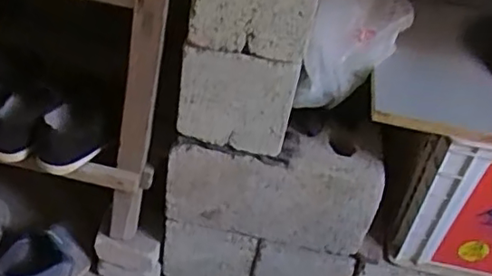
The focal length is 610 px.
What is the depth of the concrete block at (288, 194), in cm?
101.0
